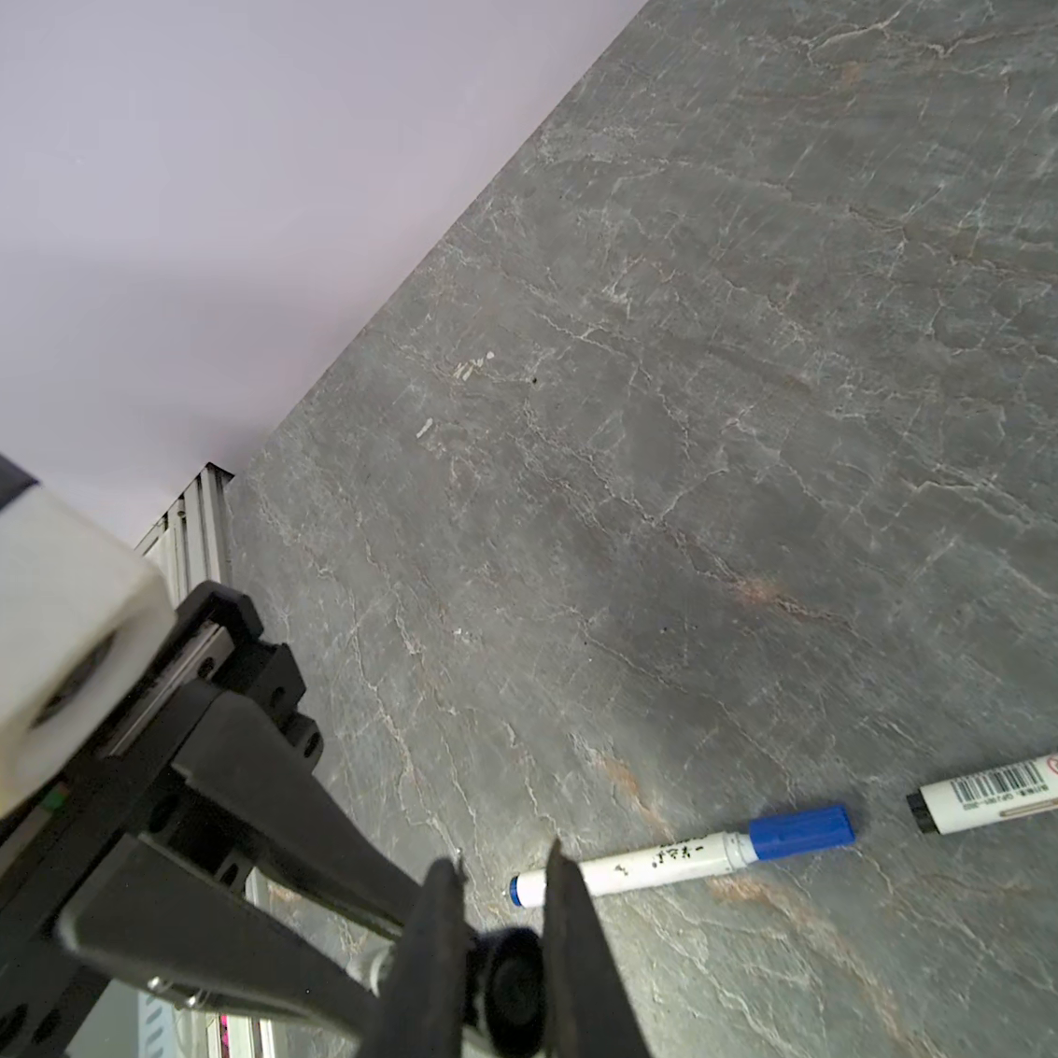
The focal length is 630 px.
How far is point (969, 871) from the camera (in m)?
0.21
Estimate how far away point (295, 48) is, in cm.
45.8
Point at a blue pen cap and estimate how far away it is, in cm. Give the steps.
Location: (814, 830)
Opposite edges: (751, 841), (849, 824)
Size in the image = sqrt((849 - 751)**2 + (841 - 824)**2) = 99 px
Real size ~ 3.4 cm
Depth = focal length * real size / size in the image = 630 * 3.4 / 99 = 21.6 cm
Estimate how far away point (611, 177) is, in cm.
44.1
